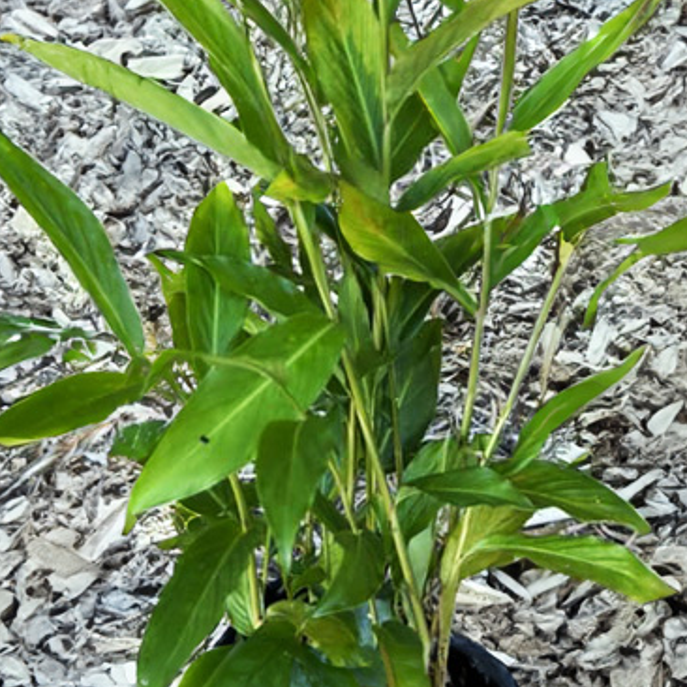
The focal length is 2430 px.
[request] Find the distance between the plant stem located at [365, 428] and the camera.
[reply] I'd say 1.56 m.
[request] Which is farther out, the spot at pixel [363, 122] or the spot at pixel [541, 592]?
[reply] The spot at pixel [541, 592] is the more distant one.
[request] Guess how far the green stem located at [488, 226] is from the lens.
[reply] Close to 1.53 m.
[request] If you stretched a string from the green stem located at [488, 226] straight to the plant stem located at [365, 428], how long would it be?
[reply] Roughly 0.15 m.
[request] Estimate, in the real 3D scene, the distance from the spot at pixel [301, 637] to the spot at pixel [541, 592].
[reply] roughly 0.54 m
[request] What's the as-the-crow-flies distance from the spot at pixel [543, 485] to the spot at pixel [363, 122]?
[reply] Estimated: 0.28 m.
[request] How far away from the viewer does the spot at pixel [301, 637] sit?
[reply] The depth is 1.62 m.
